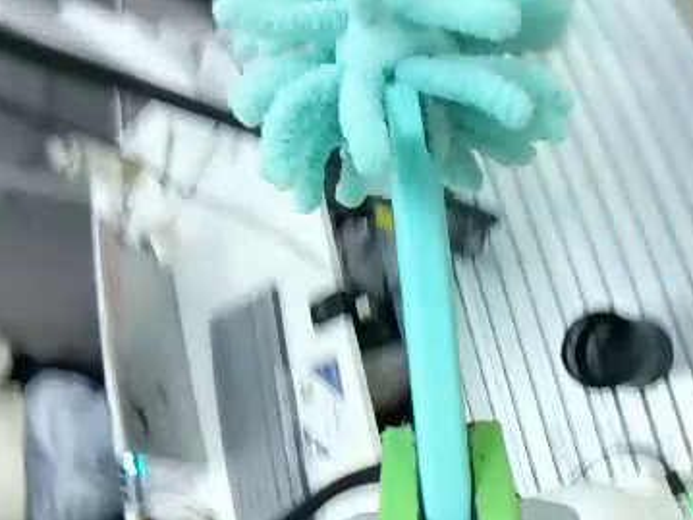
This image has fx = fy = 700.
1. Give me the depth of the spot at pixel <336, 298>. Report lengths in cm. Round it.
about 87 cm
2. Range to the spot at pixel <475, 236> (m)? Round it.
about 0.79 m
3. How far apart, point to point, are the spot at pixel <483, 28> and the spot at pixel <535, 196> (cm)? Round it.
about 68 cm
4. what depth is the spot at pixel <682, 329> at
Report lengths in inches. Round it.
about 25 in
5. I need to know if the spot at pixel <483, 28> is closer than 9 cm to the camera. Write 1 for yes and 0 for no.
0
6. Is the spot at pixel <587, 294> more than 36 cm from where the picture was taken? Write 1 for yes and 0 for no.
1
